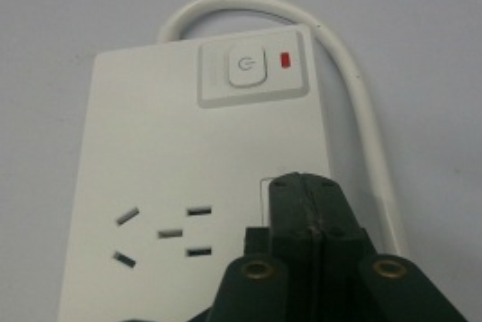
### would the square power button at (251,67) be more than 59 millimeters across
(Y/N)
N

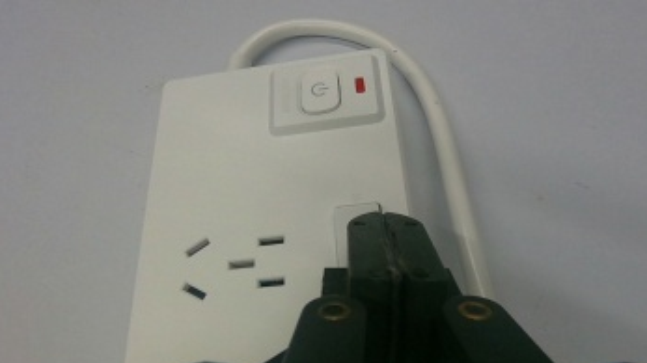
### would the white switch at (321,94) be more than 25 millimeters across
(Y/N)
N

